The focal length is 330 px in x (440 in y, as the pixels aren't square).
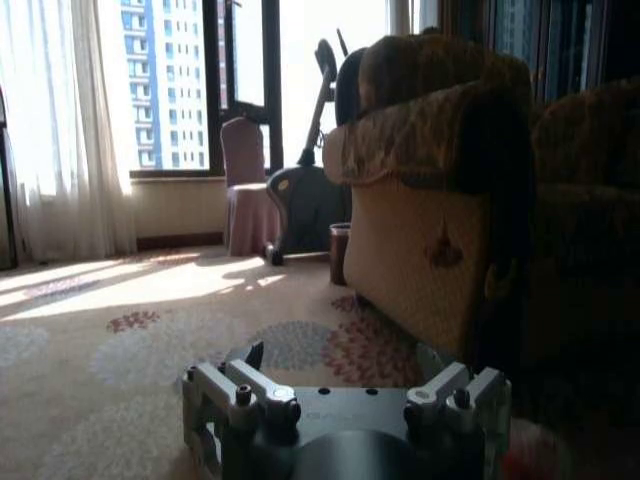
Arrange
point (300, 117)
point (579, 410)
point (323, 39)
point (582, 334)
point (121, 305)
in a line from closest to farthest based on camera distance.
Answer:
point (579, 410), point (582, 334), point (121, 305), point (323, 39), point (300, 117)

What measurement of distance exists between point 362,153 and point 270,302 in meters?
0.794

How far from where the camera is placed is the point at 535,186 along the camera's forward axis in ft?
3.009

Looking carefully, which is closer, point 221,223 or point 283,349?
point 283,349

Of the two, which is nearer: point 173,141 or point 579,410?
point 579,410

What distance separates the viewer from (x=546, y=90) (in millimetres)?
2658

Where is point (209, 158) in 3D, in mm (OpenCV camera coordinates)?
(-1123, -620, 3140)

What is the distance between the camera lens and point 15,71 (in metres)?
2.425

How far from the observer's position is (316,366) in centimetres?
112.1

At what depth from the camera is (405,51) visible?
1.458m

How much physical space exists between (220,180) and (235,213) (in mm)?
617

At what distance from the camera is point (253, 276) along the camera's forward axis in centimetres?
209.5

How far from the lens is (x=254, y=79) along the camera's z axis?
3207 mm

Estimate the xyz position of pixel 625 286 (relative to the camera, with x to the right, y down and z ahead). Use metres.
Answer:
(1.006, 0.108, 1.088)

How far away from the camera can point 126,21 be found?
2750 millimetres

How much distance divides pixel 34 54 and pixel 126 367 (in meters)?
2.453

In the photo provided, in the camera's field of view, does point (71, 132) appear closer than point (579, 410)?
No

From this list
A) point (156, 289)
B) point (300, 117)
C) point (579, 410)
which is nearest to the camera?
point (579, 410)

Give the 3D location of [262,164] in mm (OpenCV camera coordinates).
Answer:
(-603, -570, 3115)

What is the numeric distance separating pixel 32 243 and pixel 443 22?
13.457 feet

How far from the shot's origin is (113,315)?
1.547m

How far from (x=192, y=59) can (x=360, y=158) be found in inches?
98.00

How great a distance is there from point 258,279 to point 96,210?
1.615m
